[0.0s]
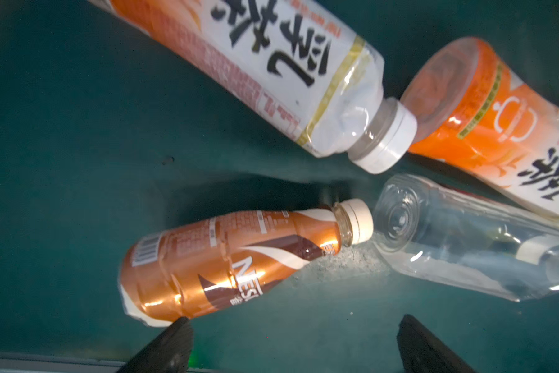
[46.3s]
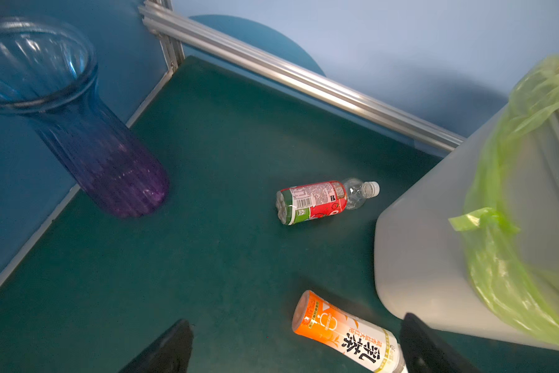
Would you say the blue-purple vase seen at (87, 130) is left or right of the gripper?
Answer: That's left.
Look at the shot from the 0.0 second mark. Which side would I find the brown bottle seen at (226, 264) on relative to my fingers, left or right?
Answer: Left, judging by the image.
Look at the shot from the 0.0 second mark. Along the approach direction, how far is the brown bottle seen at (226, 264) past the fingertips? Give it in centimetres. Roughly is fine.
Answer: Estimated 4 cm.
